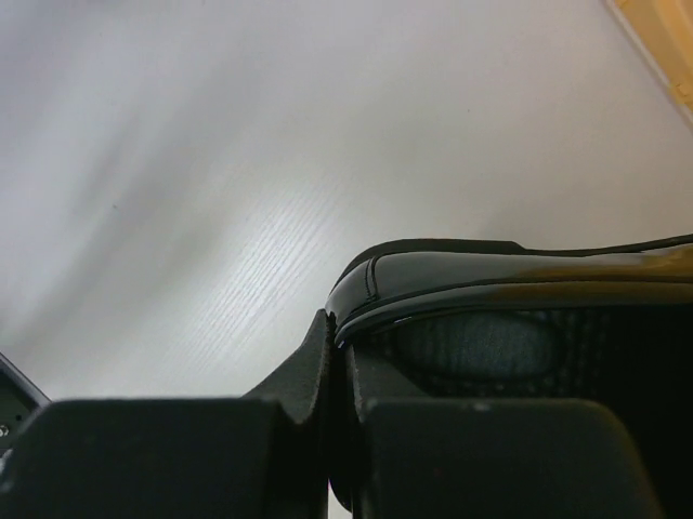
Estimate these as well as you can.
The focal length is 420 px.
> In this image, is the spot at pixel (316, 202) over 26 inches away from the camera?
no
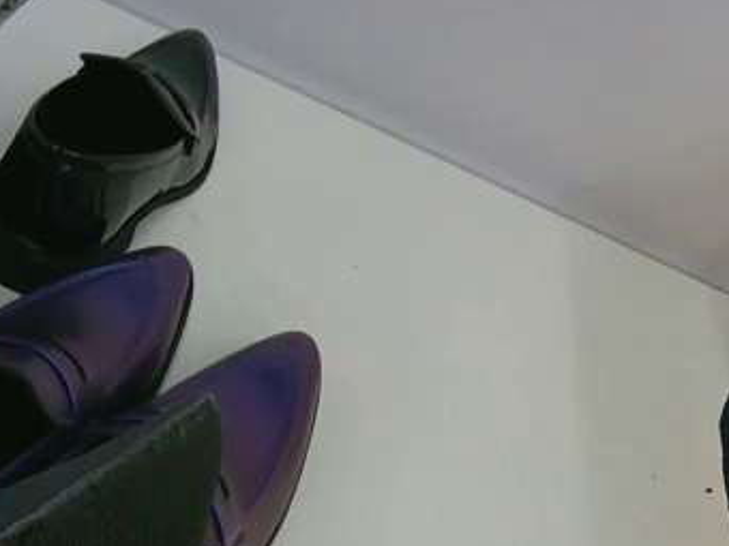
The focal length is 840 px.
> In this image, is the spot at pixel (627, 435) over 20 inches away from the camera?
yes
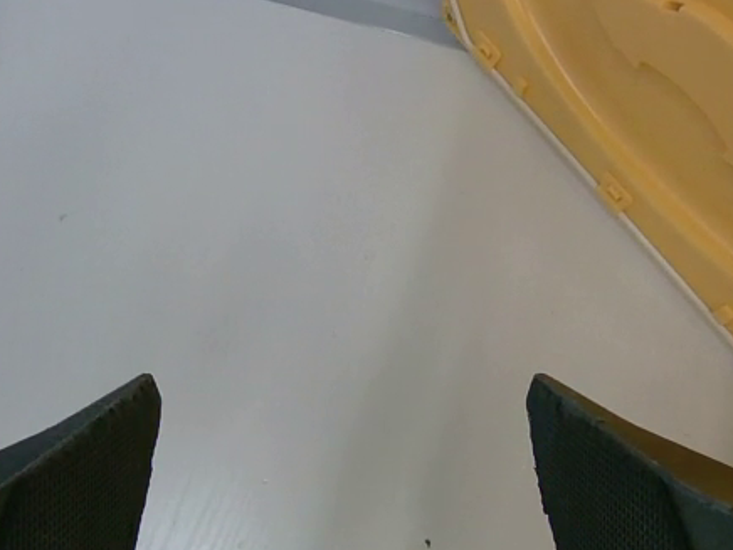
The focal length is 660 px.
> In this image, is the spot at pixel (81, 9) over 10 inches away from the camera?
yes
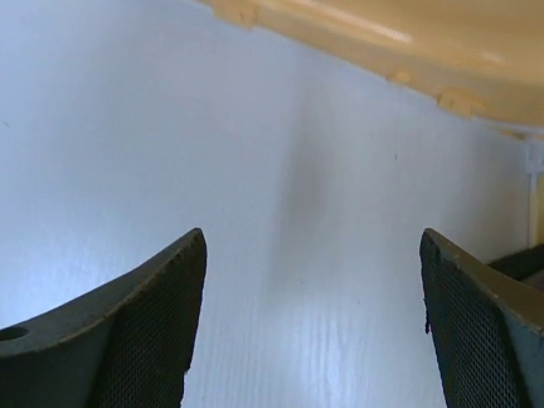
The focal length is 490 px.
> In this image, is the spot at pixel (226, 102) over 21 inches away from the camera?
no
